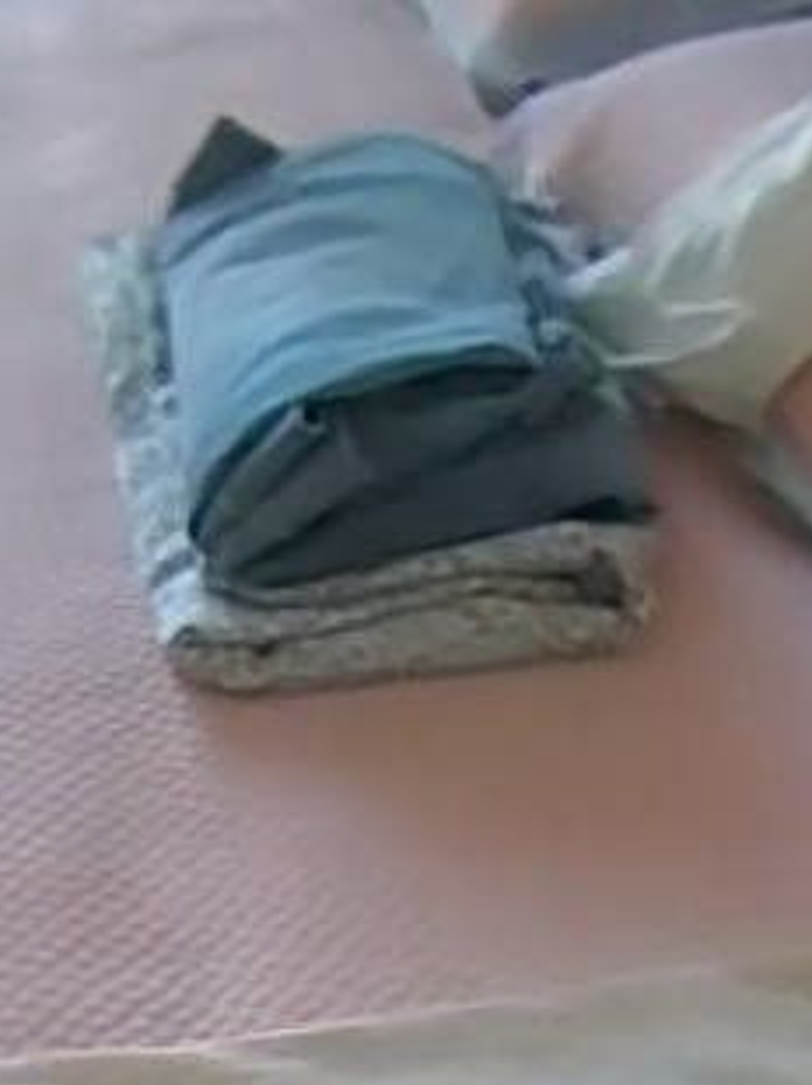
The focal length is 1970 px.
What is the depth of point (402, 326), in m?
0.82
